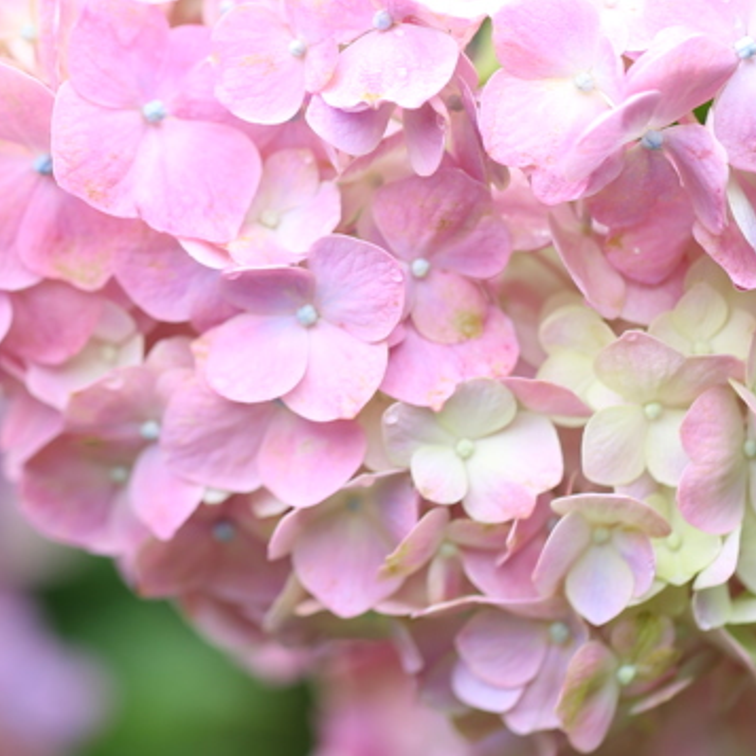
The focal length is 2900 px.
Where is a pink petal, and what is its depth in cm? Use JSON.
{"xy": [392, 66], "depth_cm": 37.7}
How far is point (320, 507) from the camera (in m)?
0.397
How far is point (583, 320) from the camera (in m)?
0.397
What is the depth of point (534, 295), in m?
0.409
